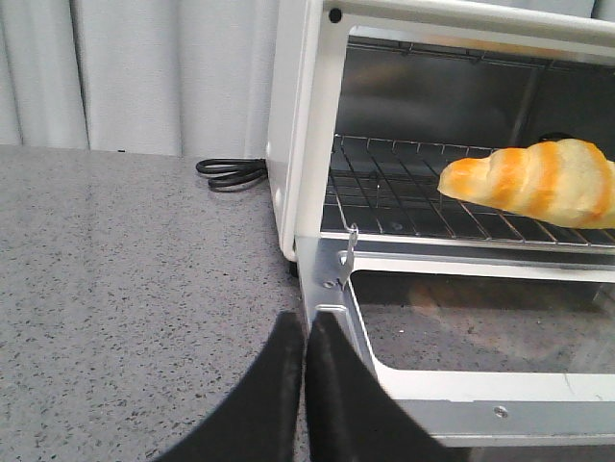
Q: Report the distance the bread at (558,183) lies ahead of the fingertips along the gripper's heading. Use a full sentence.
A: The gripper's remaining advance to be level with the bread at (558,183) is 19.5 centimetres.
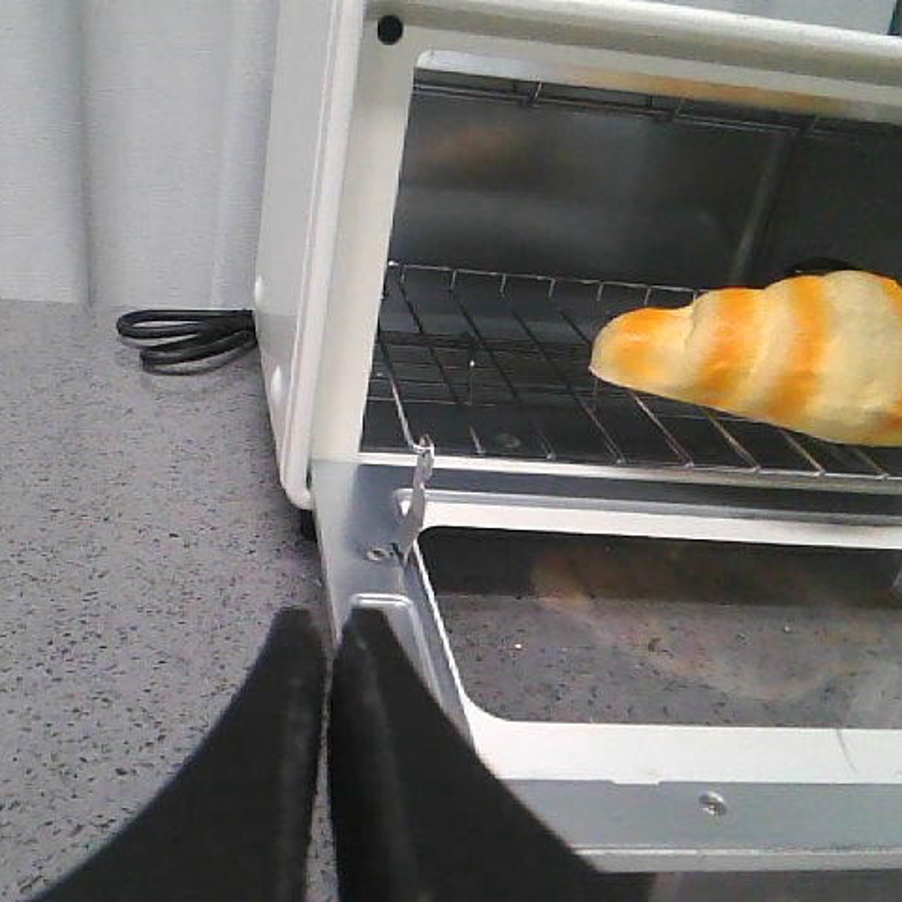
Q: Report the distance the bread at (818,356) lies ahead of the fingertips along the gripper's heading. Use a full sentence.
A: The gripper's remaining advance to be level with the bread at (818,356) is 19.6 centimetres.
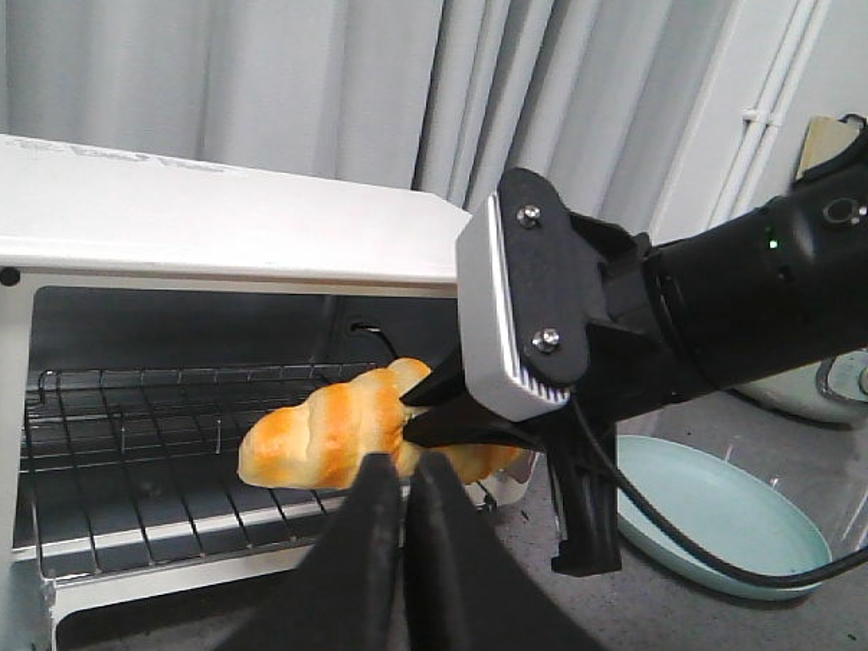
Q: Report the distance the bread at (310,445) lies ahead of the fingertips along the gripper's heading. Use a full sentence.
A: The gripper's remaining advance to be level with the bread at (310,445) is 19.2 centimetres.
